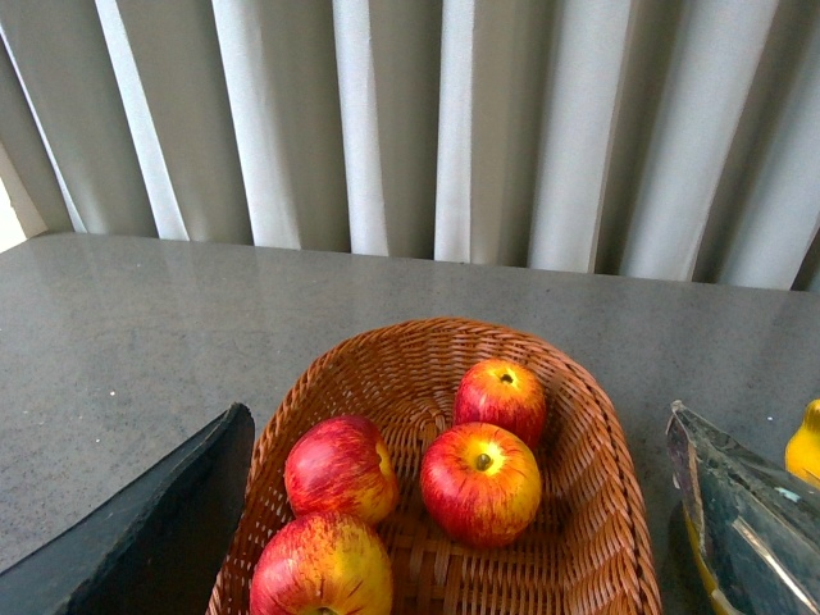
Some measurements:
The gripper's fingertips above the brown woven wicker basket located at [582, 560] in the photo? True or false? true
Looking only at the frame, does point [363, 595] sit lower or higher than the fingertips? lower
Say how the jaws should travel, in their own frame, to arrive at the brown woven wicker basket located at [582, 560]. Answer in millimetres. 95 millimetres to the right / 211 millimetres down / 113 millimetres forward
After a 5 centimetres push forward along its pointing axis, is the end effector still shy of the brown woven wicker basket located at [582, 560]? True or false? true
